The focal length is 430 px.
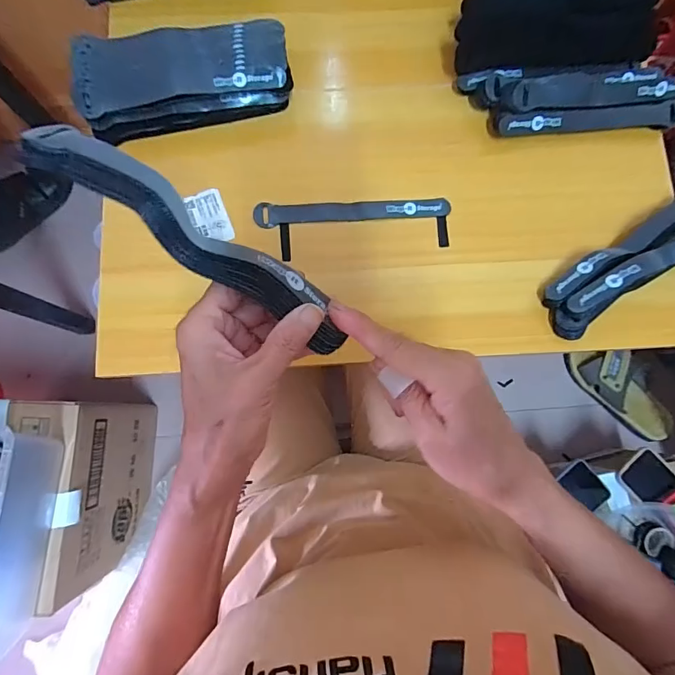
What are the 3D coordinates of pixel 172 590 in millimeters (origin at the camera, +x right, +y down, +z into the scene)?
(-100, 153, 258)

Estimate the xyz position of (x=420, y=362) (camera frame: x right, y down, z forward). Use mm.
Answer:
(45, 13, 232)

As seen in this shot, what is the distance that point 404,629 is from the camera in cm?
21.3

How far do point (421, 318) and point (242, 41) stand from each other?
324 millimetres

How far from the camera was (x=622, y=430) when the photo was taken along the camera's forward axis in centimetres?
89.2

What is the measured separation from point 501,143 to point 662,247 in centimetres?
19.3

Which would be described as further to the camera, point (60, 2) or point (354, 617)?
point (60, 2)

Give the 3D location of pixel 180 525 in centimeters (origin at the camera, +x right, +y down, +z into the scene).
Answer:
(-8.6, 10.4, 23.5)

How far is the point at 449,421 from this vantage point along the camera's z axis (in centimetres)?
23.0

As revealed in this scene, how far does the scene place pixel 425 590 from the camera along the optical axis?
0.239 meters

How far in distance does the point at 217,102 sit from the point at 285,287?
29.8 cm

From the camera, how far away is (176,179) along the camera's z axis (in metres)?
0.483

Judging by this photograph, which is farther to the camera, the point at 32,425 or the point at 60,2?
the point at 60,2

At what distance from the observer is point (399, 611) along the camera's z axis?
0.224 metres

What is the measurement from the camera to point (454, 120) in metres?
0.466

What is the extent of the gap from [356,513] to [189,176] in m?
0.398

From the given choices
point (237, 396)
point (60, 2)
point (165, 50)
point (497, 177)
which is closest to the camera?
point (237, 396)

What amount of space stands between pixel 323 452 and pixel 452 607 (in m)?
0.326

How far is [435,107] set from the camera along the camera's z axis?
1.532 feet

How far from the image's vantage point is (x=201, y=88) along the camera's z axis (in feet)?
1.349

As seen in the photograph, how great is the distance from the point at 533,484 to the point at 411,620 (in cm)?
9.6

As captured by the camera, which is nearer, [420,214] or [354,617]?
[354,617]

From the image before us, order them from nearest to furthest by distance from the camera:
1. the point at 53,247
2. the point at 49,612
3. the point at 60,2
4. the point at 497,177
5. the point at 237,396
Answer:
the point at 237,396, the point at 497,177, the point at 49,612, the point at 60,2, the point at 53,247
